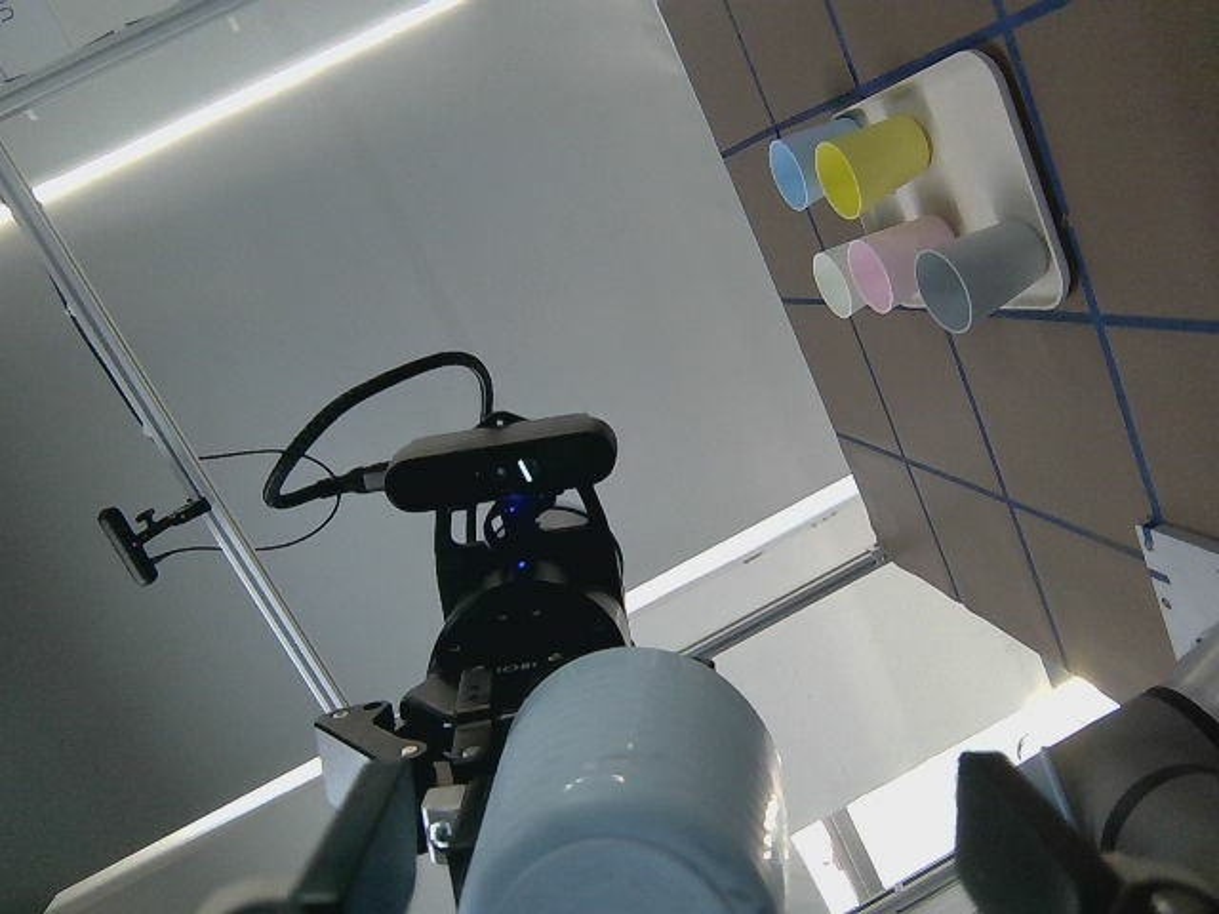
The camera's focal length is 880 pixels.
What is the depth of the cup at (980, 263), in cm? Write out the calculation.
True span ≈ 6.4 cm
Edges: (969, 235), (998, 307)
Apparent span = √((998 - 969)² + (307 - 235)²) = 78 px
Distance = focal length · true span / apparent span = 880 · 6.4 / 78 = 72.2 cm
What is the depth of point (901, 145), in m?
0.808
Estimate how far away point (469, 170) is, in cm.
212.3
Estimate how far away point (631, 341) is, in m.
2.291
